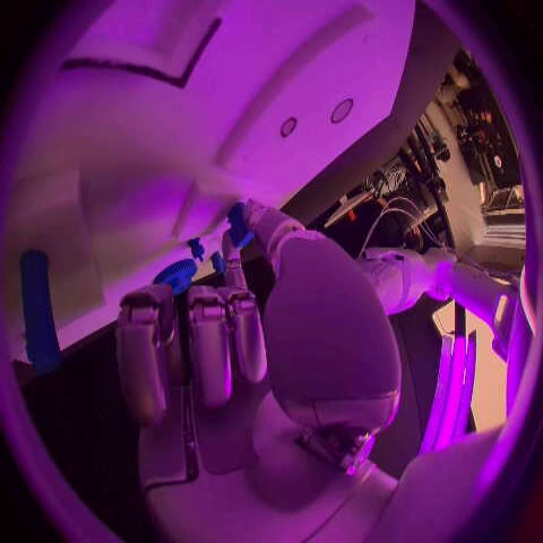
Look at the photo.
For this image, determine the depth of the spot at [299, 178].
6.5 inches

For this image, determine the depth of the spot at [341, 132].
4.5 inches

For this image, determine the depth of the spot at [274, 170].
4.7 inches

